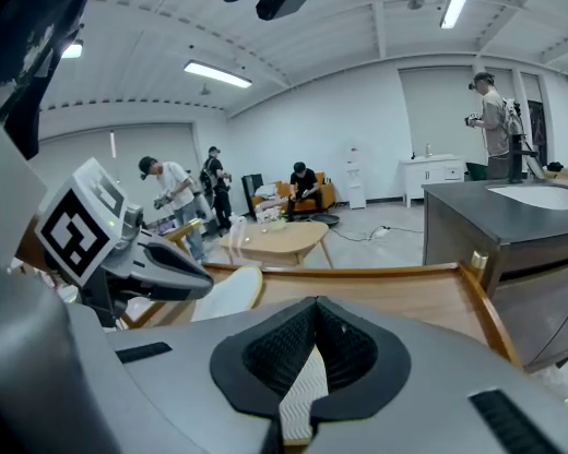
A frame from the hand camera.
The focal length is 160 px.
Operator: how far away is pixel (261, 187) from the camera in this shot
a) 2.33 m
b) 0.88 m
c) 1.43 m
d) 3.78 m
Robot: d
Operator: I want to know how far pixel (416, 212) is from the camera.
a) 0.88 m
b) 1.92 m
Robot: b
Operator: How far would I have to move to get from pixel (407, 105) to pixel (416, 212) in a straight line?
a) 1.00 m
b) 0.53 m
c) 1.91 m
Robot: c
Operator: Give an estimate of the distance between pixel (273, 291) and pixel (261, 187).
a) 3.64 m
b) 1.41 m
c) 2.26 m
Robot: a
